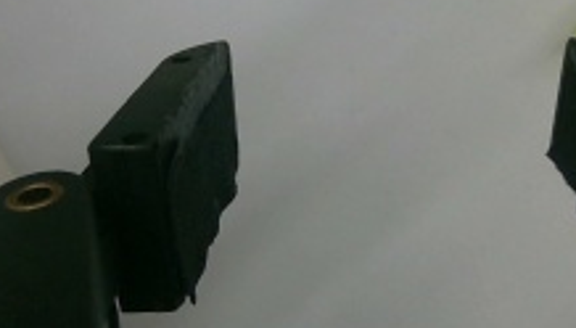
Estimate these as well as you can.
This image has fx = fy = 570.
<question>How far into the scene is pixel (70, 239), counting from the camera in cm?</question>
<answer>The camera is 7.0 centimetres from pixel (70, 239).</answer>
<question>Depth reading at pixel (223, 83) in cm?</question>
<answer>10.1 centimetres.</answer>
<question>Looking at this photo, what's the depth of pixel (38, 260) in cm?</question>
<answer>Roughly 6.8 centimetres.</answer>
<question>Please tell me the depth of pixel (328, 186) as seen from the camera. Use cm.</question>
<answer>Its depth is about 21.4 centimetres.</answer>
